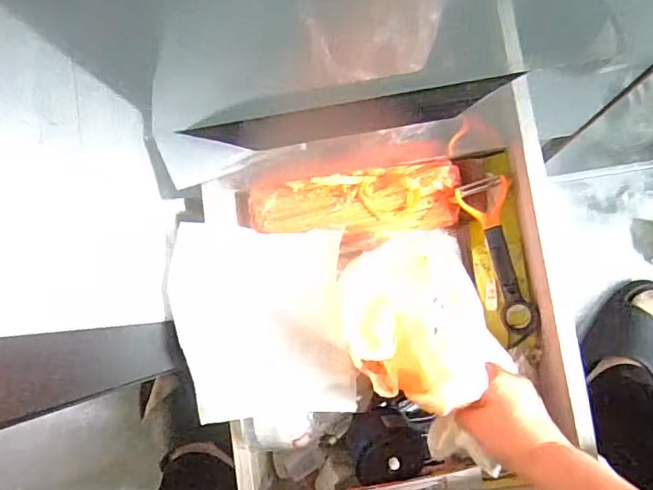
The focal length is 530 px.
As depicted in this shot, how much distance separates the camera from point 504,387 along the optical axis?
458 mm

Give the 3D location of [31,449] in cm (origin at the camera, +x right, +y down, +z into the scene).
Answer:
(-46.2, 32.0, 84.6)

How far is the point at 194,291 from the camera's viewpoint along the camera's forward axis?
1.896ft

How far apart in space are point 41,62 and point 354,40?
294mm

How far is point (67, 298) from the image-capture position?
18.87 inches

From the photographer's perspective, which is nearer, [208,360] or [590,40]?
[208,360]

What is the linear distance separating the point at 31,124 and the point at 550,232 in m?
0.704

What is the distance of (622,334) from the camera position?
743 mm

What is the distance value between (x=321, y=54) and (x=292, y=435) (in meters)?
0.398

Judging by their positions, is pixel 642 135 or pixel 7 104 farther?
pixel 642 135

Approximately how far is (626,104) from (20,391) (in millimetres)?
861

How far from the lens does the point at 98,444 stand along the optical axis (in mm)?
848

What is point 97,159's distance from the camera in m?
0.508

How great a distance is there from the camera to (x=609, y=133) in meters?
0.803

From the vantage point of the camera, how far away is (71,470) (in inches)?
33.31

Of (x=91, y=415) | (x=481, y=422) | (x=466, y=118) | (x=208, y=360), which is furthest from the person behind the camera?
(x=91, y=415)

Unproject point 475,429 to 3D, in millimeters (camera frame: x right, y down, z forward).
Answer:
(132, 164, 463)

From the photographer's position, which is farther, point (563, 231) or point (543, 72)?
point (543, 72)

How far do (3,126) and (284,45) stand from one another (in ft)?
0.945

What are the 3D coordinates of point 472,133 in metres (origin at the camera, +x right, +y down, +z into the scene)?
(0.182, -0.140, 0.650)

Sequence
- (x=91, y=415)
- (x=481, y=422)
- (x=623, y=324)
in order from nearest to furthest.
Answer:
(x=481, y=422), (x=623, y=324), (x=91, y=415)

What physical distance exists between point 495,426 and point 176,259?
36.6 cm

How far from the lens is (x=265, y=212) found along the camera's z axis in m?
0.647
